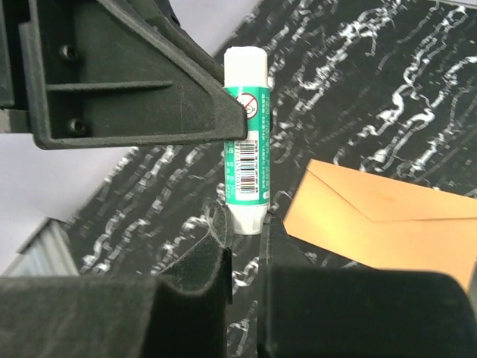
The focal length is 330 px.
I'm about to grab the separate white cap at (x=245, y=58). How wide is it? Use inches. 0.7 inches
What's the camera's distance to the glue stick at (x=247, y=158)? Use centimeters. 12.9 centimeters
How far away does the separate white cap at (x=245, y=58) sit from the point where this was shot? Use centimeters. 12.7 centimeters
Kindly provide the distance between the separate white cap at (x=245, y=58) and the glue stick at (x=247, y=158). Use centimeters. 3.9 centimeters
